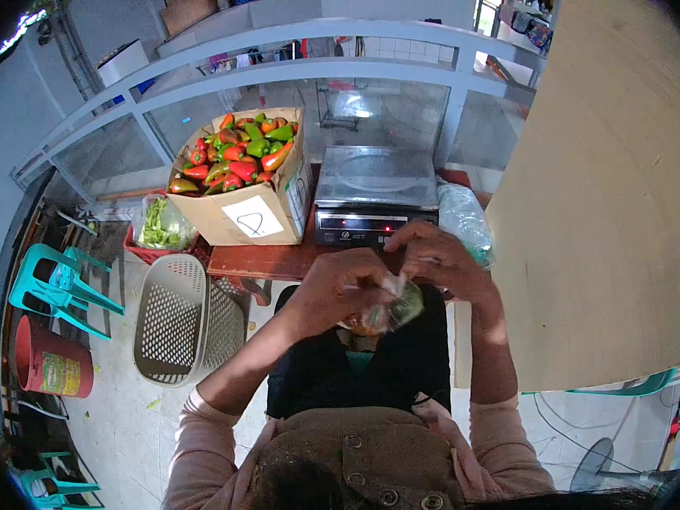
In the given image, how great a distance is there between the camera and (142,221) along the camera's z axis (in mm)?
1027

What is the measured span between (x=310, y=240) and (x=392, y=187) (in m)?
0.28

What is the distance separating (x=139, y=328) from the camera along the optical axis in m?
0.70

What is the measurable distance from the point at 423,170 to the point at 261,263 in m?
0.55

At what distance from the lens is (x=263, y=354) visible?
10.85 inches

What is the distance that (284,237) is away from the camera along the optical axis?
71.0 centimetres

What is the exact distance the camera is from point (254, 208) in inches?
23.11

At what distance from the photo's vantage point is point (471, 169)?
4.218ft

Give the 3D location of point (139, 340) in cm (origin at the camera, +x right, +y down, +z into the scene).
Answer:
(-71.0, 30.7, 68.6)

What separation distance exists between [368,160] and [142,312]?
0.94m

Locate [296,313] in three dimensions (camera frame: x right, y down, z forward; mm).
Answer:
(-45, 60, 260)

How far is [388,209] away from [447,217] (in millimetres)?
188

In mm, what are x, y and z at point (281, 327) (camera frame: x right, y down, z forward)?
(-62, 77, 266)

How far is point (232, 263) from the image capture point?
0.75 m

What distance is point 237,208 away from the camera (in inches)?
22.44

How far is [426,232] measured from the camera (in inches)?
11.61

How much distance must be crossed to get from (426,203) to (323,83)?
3260mm
